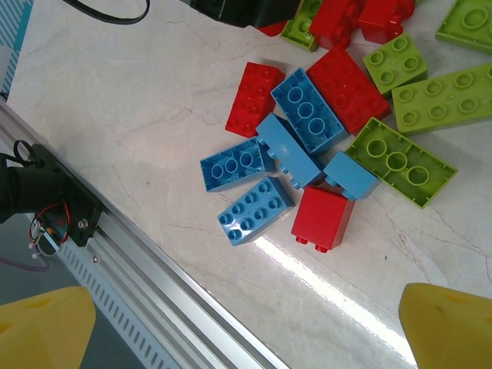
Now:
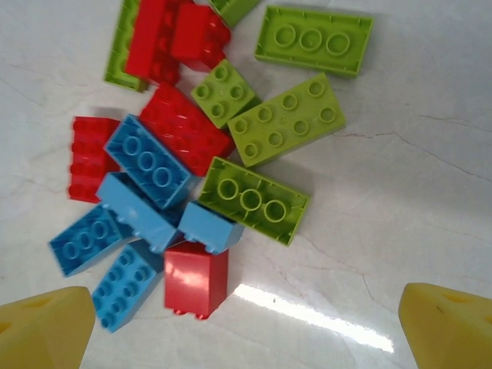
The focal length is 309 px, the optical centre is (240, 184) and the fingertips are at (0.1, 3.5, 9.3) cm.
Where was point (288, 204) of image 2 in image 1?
[432, 173]
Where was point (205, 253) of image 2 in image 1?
[342, 197]
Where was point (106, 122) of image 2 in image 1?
[275, 71]
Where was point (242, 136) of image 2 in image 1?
[404, 104]
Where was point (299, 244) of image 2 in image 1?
[426, 214]
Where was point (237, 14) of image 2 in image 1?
out of view
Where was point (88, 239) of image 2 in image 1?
[235, 164]
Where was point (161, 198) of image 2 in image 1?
[310, 143]
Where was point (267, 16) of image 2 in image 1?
out of view
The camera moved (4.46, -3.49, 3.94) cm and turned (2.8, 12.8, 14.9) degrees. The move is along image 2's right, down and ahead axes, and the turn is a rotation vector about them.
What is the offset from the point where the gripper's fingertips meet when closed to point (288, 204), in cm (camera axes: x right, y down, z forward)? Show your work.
Match in image 1: (432, 173)
Lens distortion: small
With the camera's turn undone = (432, 173) rotated by (-2.8, -12.8, -14.9) degrees = (341, 153)
Shift in x = 341 - 288 = 53 px
Pixels from centre = 341 - 240 = 101 px
Depth = (focal length * move right - pixels from centre * move ahead) / shift = (309 * 4.46 - 101 * 3.94) / 53 = (1378.14 - 397.94) / 53 = 980.2 / 53 = 18.5 cm
Right of the camera = (x - centre x) * depth / focal length = (288 - 240) * 18.5 / 309 = 2.9 cm
Down from the camera = (y - centre y) * depth / focal length = (204 - 184) * 18.5 / 309 = 1.2 cm
From the fingertips = (right, down, depth) - fingertips = (2.9, 1.2, 18.5) - (0.1, 3.5, 9.3) = (2.8, -2.3, 9.2) cm
Between the fingers? no
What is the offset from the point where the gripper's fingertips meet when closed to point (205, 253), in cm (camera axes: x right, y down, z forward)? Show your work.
Match in image 1: (342, 197)
Lens distortion: small
With the camera's turn undone = (342, 197) rotated by (-2.8, -12.8, -14.9) degrees = (272, 194)
Shift in x = 272 - 205 = 67 px
Pixels from centre = 272 - 240 = 32 px
Depth = (focal length * move right - pixels from centre * move ahead) / shift = (309 * 4.46 - 32 * 3.94) / 67 = (1378.14 - 126.08) / 67 = 1252.06 / 67 = 18.7 cm
Right of the camera = (x - centre x) * depth / focal length = (205 - 240) * 18.7 / 309 = -2.1 cm
Down from the camera = (y - centre y) * depth / focal length = (253 - 184) * 18.7 / 309 = 4.2 cm
From the fingertips = (right, down, depth) - fingertips = (-2.1, 4.2, 18.7) - (0.1, 3.5, 9.3) = (-2.2, 0.7, 9.4) cm
Between the fingers? no
